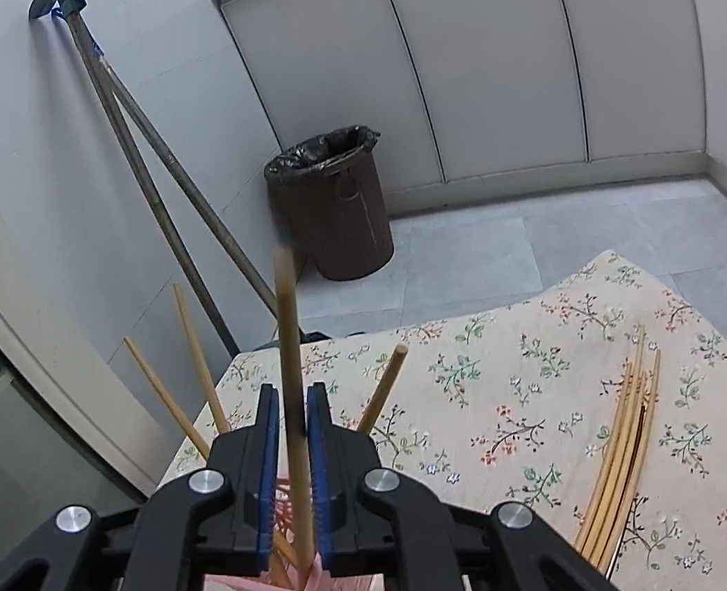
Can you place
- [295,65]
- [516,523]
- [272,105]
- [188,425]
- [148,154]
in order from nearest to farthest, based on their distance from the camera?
[516,523] < [188,425] < [148,154] < [295,65] < [272,105]

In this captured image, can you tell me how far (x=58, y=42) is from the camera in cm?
40.9

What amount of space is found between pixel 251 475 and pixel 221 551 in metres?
0.021

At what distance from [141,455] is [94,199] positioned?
1.137ft

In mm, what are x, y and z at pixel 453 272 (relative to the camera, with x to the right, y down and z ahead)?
(202, -51, 941)

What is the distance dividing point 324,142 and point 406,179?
0.789 feet

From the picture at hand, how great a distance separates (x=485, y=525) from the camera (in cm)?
7.1

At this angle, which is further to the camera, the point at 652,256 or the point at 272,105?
the point at 272,105

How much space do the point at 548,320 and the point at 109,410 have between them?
1.401 ft

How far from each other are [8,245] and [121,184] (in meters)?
0.309

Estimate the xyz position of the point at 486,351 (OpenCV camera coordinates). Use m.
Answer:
(0.111, 0.049, 0.371)

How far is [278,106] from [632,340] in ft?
3.192

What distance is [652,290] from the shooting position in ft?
1.174

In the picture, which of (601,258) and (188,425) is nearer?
(188,425)

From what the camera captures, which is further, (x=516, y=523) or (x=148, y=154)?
(x=148, y=154)

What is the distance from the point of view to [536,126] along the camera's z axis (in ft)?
3.131

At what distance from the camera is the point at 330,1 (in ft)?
2.697

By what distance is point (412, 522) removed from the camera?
68 millimetres

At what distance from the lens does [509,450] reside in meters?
0.300

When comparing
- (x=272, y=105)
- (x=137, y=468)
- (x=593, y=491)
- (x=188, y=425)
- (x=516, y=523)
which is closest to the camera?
(x=516, y=523)

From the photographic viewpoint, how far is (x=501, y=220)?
40.96 inches

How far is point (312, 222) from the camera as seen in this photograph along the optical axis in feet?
3.074

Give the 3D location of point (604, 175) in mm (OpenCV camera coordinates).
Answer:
(666, -314, 998)
